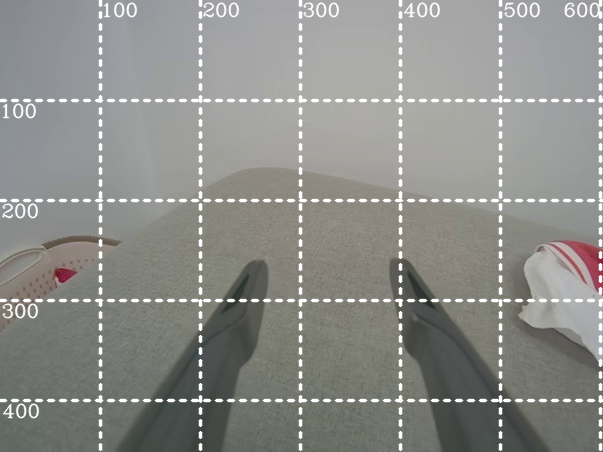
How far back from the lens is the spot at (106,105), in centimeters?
64.4 centimeters
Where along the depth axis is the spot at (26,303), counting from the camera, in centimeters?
58.9 centimeters
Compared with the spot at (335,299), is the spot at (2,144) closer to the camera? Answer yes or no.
no
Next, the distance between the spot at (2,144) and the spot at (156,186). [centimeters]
35.3 centimeters
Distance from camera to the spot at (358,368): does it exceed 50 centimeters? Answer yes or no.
no
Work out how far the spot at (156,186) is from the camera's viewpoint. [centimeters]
84.3 centimeters
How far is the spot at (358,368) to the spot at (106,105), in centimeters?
70.2 centimeters
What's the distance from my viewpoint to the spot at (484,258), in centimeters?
29.4 centimeters
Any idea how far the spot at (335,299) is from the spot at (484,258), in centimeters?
16.4 centimeters
